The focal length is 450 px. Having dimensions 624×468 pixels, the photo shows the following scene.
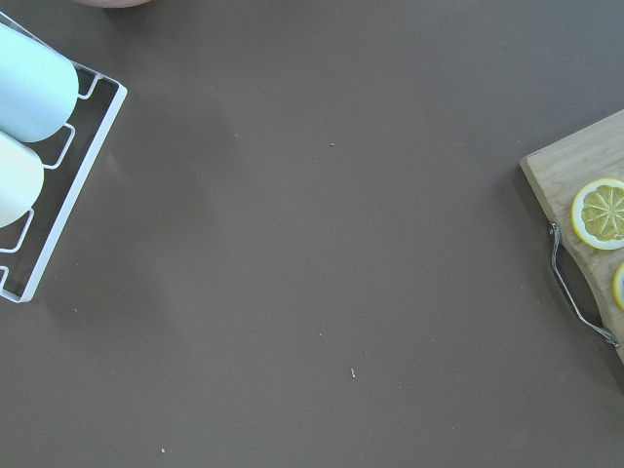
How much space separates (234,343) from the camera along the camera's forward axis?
0.413 meters

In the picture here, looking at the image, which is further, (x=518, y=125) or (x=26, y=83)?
(x=518, y=125)

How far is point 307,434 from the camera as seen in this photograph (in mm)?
403

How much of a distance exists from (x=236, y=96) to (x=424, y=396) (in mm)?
323

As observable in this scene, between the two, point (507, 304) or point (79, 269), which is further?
point (79, 269)

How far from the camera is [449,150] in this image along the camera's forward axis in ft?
1.343

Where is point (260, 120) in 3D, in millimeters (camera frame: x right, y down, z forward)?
(-48, -109, 425)

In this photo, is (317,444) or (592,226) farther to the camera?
(317,444)

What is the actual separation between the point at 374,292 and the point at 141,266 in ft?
0.713

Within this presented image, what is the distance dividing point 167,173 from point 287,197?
0.383 feet

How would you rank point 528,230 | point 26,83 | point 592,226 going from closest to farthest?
point 26,83, point 592,226, point 528,230

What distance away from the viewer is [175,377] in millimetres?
415

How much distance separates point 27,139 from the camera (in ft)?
1.155

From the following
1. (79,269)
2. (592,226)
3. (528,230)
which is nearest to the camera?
(592,226)

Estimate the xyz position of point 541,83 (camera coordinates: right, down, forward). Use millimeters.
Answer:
(206, -138, 407)

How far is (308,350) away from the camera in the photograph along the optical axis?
1.337 ft

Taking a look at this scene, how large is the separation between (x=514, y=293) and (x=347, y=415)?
181 millimetres

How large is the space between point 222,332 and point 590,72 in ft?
1.331

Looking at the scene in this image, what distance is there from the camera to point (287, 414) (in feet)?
1.330

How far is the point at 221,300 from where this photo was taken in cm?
41.7

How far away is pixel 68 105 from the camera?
1.134 ft

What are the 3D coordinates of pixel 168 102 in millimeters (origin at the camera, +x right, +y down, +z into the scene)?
(-138, -128, 433)

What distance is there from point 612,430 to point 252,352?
0.317 meters
